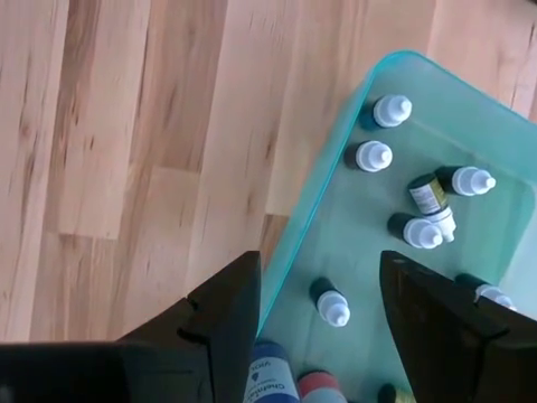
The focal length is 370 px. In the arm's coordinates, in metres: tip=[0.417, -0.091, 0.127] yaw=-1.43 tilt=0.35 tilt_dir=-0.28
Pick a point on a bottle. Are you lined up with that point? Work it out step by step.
Bottle: pixel (467, 180)
Spot straight below the gripper: (276, 221)
Gap right in the image ≈ 0.115 m
Gap up in the image ≈ 0.028 m
Image right, in the arm's axes = (cos(yaw), sin(yaw)) = (cos(-1.43), sin(-1.43)) = (0.140, -0.990)
Image up, in the arm's axes = (-sin(yaw), cos(yaw)) = (0.990, 0.140)
Move = gap right × image right + gap up × image up = 0.115 × (0.140, -0.990) + 0.028 × (0.990, 0.140) = (0.044, -0.110) m
Goal = tip + move = (0.417, -0.091) + (0.044, -0.110) = (0.461, -0.201) m
Distance to move = √(0.044² + (-0.110)²) = 0.118 m
Lined up (within 0.02 m)? 0.118 ≥ 0.02, so no
